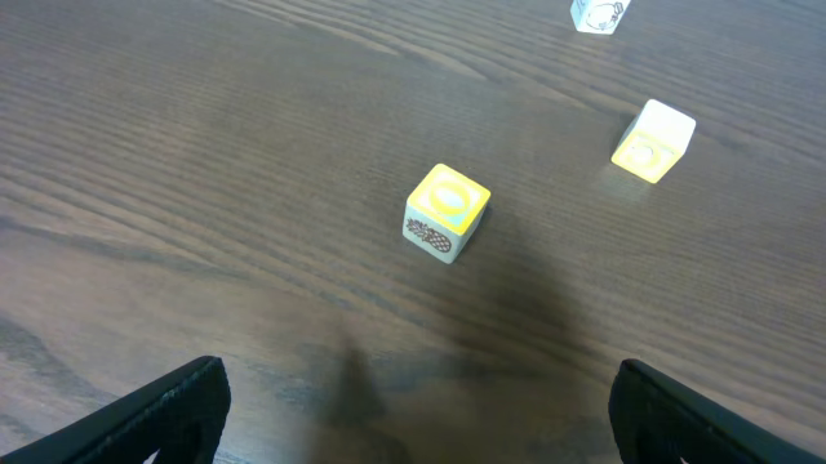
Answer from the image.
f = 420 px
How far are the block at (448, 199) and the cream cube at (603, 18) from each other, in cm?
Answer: 22.8 centimeters
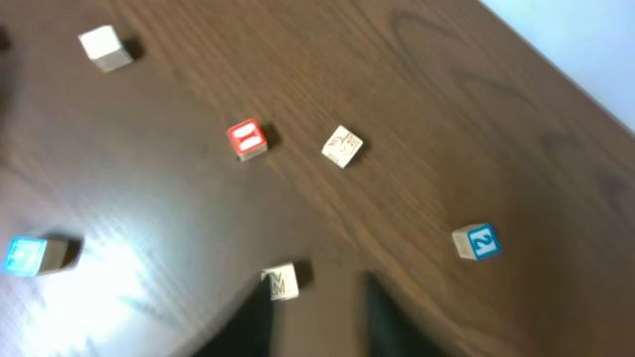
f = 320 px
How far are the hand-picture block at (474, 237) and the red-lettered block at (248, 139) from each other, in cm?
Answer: 25.1 centimeters
